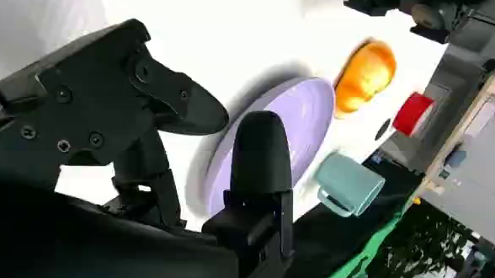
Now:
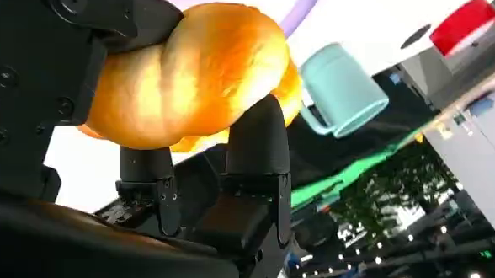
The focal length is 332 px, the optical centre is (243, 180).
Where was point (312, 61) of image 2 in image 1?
[322, 169]
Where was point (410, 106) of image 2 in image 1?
[399, 177]
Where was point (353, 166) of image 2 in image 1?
[372, 239]
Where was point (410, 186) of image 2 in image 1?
[428, 249]
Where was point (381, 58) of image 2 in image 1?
[364, 150]
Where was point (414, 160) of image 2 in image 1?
[421, 222]
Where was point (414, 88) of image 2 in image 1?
[395, 162]
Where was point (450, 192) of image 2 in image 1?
[470, 244]
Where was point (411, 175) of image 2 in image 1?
[424, 238]
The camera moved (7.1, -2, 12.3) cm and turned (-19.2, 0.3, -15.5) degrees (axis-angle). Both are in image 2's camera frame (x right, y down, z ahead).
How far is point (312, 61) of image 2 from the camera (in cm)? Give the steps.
Same point in image 1: (322, 169)
Lens distortion: small
Without the rotation = (322, 169) rotated by (19.2, -0.3, 15.5) degrees = (340, 77)
Disparity in x = 340 - 312 = 28 px
Pixels from centre = 340 - 243 = 97 px
Depth = (focal length · move right - pixels from centre · move ahead) / disparity = (332 · 7.1 - 97 · 12.3) / 28 = (2357.2 - 1193.1) / 28 = 1164.1 / 28 = 41.6 cm
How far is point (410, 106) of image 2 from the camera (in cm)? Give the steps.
Same point in image 1: (399, 177)
Lens distortion: small
Without the rotation = (399, 177) rotated by (19.2, -0.3, 15.5) degrees = (413, 107)
Disparity in x = 413 - 410 = 3 px, too small to triangulate
Depth ≈ 103.2 cm
